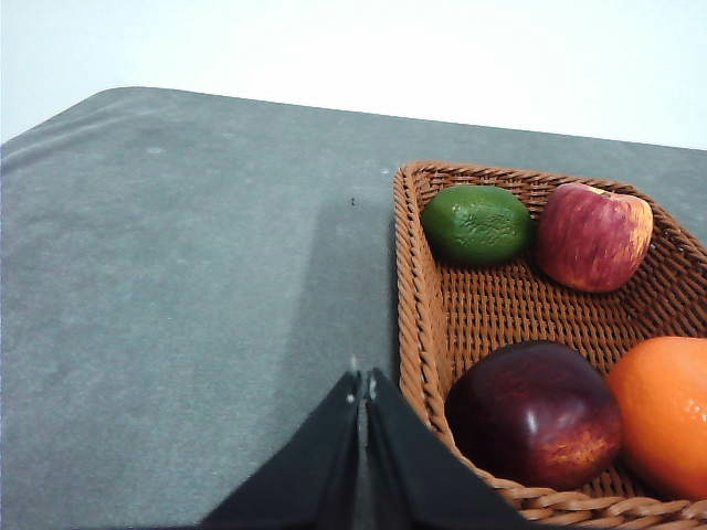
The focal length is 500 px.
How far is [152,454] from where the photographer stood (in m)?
0.23

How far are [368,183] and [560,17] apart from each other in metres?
0.37

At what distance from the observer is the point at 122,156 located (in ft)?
1.65

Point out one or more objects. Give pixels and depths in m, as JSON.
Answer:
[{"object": "basket", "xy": [414, 298], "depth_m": 0.246}, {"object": "red apple", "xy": [592, 235], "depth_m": 0.321}, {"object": "orange", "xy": [667, 411], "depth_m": 0.204}, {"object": "dark red fruit", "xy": [536, 411], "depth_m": 0.190}]

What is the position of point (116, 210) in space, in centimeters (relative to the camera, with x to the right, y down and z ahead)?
(-20.5, -4.4, 41.2)

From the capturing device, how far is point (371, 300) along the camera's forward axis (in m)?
0.34

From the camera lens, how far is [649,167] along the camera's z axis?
639 mm

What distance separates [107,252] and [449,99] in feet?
1.69

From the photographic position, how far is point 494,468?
0.19 meters

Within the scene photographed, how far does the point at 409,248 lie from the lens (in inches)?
11.18

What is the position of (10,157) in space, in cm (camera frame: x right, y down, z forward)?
(-33.6, -10.1, 47.3)

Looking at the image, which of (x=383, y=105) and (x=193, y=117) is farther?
(x=383, y=105)

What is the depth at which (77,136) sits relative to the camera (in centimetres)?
53.3

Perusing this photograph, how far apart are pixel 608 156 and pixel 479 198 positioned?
16.05 inches

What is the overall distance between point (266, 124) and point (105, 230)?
0.30 m

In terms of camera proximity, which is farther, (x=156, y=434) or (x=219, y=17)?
(x=219, y=17)

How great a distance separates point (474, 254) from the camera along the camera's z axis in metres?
0.35

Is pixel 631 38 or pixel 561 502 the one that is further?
pixel 631 38
